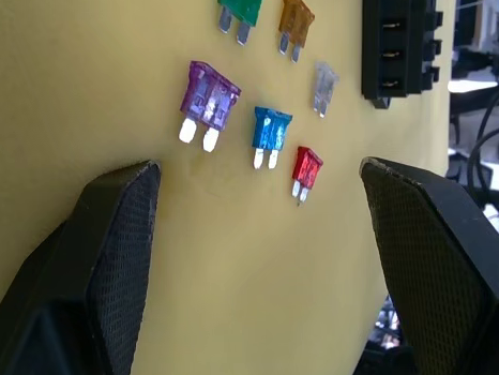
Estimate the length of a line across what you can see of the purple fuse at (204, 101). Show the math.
Actual size ~ 2.0 cm
Opposite edges: (185, 143), (217, 73)
Apparent size = sqrt((217 - 185)**2 + (143 - 73)**2) = 77 px
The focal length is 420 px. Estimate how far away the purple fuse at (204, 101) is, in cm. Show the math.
Depth = focal length * actual size / apparent size = 420 * 2.0 / 77 = 10.9 cm
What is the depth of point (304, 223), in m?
0.18
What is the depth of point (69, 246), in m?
0.06
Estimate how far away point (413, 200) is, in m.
0.07
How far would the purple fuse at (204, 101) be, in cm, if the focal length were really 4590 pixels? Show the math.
Depth = focal length * actual size / apparent size = 4590 * 2.0 / 77 = 119.2 cm
